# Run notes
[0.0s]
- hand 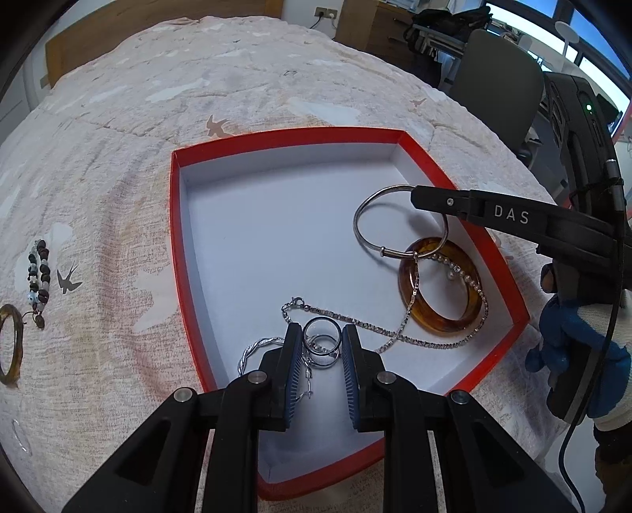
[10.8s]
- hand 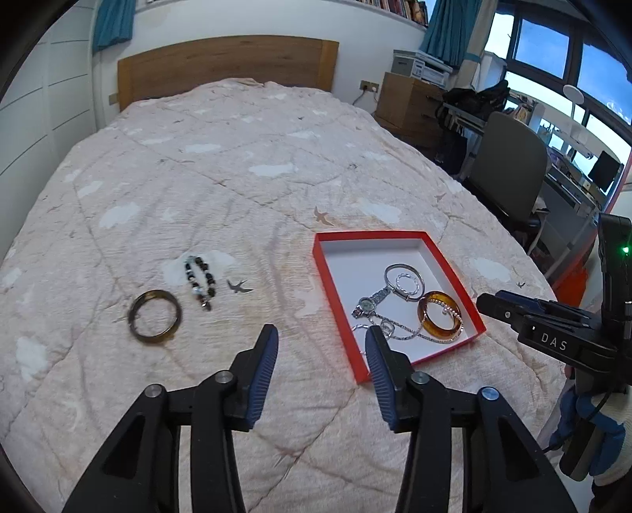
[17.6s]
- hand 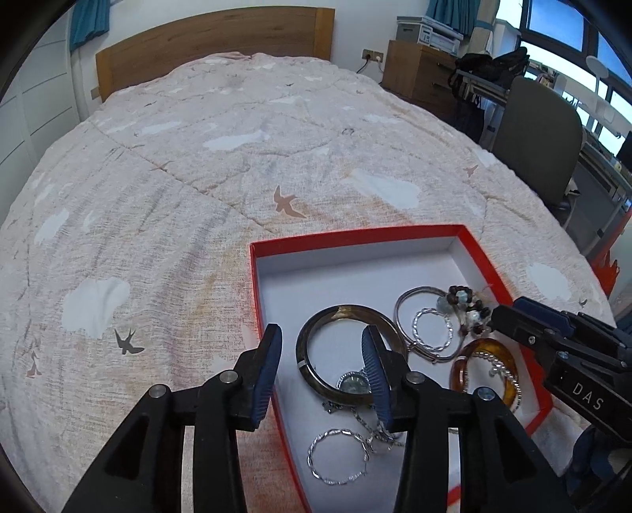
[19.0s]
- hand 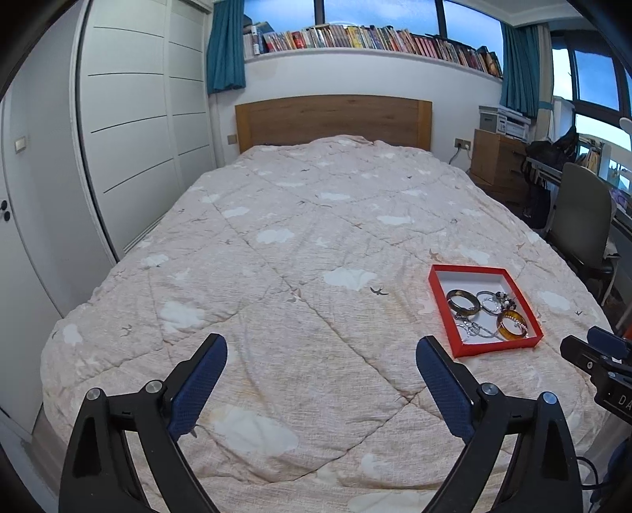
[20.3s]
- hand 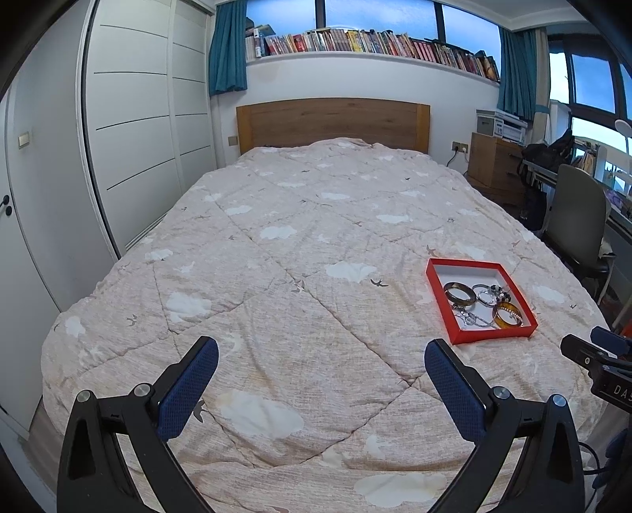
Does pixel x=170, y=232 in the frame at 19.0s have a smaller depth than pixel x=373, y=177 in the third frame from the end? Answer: no
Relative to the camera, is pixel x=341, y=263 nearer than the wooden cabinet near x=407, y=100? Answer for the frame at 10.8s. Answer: yes
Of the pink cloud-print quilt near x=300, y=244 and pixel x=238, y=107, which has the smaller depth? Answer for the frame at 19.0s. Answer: the pink cloud-print quilt near x=300, y=244
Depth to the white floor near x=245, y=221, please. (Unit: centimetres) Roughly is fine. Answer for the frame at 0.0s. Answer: approximately 16 centimetres
